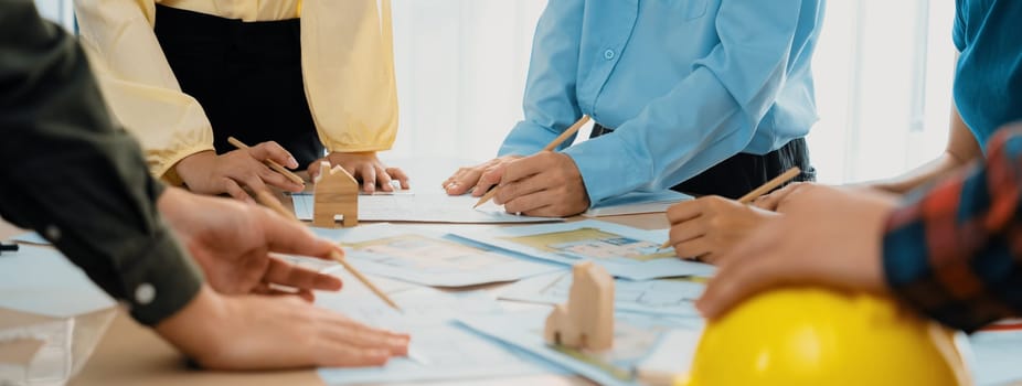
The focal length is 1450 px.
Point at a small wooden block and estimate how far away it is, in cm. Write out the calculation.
Position in the image: (584, 311)
Edges: (573, 347), (599, 266)
Size in pixels = sqrt((599 - 573)^2 + (347 - 266)^2) = 85 px
True size ≈ 6.8 cm
Distance = focal length * true size / size in pixels = 1450 * 6.8 / 85 = 116.0 cm
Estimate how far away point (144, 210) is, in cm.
107.5
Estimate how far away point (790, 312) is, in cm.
99.9
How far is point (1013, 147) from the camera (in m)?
0.94
